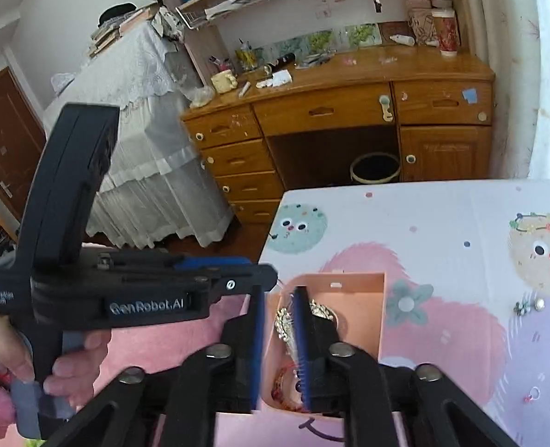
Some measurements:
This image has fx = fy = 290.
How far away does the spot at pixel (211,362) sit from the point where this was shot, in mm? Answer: Estimated at 73 mm.
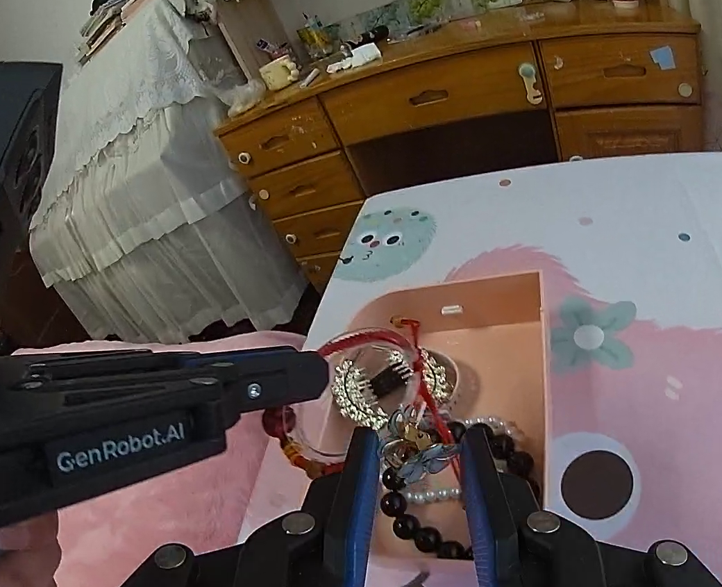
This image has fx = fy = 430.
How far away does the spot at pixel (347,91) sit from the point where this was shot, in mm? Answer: Estimated at 912 mm.
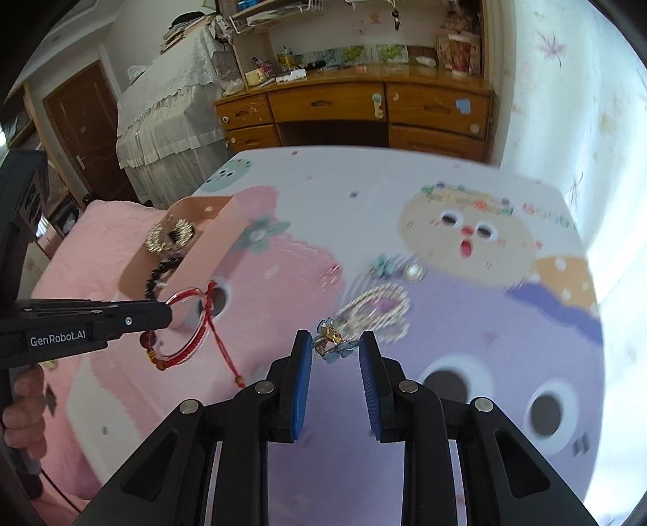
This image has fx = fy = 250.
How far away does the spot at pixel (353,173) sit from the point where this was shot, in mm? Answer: Estimated at 368 mm.
